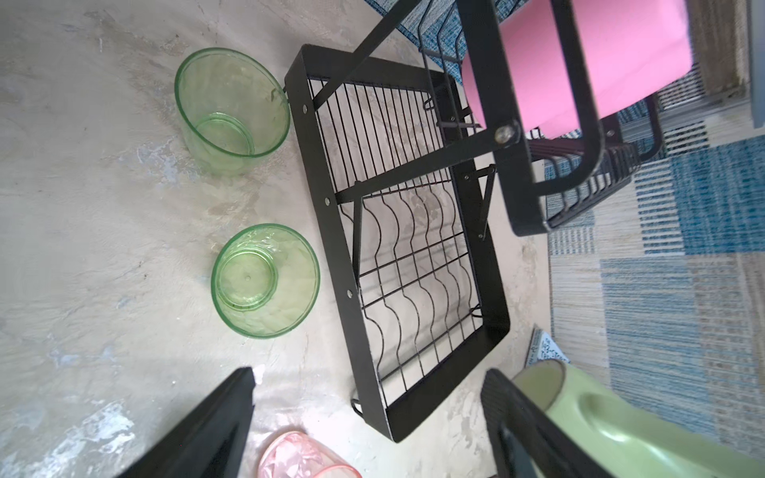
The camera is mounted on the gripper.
is it lined up with the dish rack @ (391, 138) within 20 mm or not
Answer: No
How far forward until the jaws are level with the dish rack? Reply in plain English.
Answer: Close to 374 mm.
